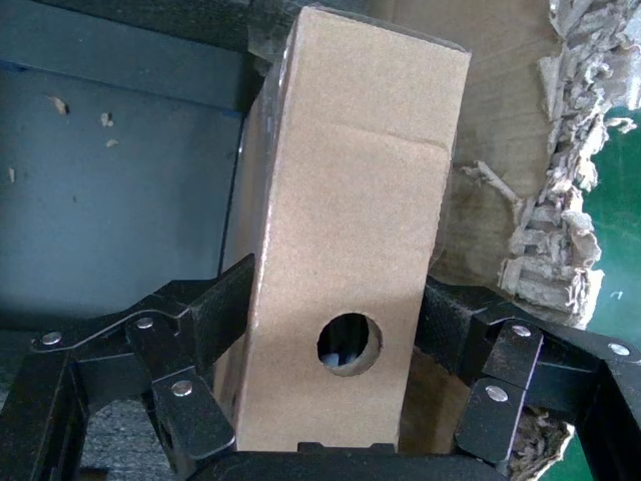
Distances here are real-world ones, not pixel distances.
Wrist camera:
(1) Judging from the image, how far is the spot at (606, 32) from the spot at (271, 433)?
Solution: 6.0 inches or so.
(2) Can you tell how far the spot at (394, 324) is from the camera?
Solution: Depth: 5.2 inches.
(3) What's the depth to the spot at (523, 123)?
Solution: I'd say 5.9 inches.
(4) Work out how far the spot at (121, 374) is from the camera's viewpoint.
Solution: Around 3.8 inches.
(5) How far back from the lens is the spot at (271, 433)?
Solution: Looks like 5.1 inches.
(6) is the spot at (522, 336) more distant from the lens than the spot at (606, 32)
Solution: no
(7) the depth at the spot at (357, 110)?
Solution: About 4.7 inches from the camera.
